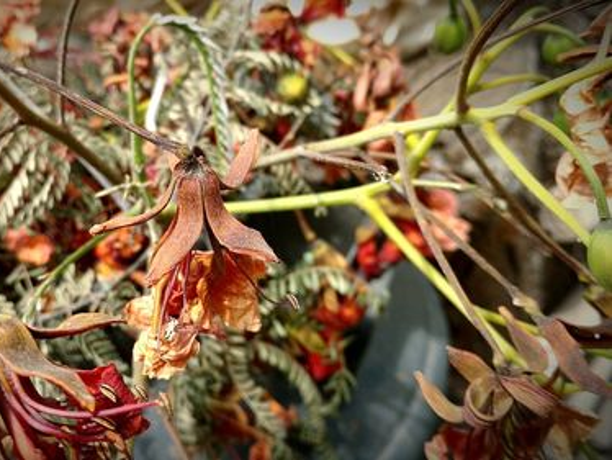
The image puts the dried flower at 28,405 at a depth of 21 cm.
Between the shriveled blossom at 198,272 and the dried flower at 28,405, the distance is 5 cm.
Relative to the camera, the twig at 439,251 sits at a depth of 28 cm.
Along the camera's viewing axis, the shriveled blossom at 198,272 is 24 cm out.
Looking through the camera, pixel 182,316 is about 24 cm away.
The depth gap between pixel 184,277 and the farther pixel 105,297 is 12 cm.
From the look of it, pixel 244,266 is 23 cm from the camera.
